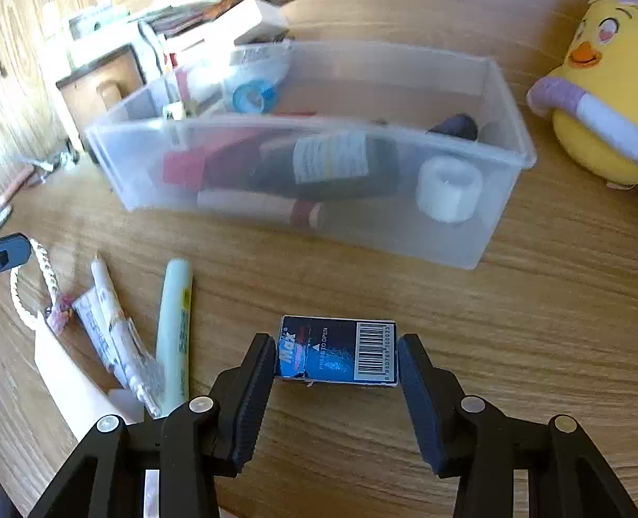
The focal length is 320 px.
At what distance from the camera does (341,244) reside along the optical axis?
0.18 m

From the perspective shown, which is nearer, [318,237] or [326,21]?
[318,237]

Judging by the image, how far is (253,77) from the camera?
27.2 centimetres

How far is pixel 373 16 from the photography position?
0.917ft

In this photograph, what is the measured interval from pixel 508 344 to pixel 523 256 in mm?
59

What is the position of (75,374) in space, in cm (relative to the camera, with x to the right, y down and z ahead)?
(-10.9, 5.1, 10.6)

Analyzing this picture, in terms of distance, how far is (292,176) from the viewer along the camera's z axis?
0.495 ft

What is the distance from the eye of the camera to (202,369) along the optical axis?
13.7 cm

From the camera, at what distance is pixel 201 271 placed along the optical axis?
17.6 cm

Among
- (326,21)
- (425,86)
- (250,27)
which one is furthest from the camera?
(326,21)

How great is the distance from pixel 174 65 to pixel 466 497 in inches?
15.82

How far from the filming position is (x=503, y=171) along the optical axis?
106 mm

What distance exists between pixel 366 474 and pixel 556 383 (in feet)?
0.31

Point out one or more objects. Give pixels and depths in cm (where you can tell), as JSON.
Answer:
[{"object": "blue box", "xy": [340, 351], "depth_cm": 11.1}, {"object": "wooden table", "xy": [575, 314], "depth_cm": 13.0}, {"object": "clear bin", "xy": [507, 126]}]

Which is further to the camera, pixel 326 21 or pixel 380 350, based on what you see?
pixel 326 21

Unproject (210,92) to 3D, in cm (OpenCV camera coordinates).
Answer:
(-10.8, -16.2, 27.3)

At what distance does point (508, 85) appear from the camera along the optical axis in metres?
0.28

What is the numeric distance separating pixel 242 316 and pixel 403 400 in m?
0.09
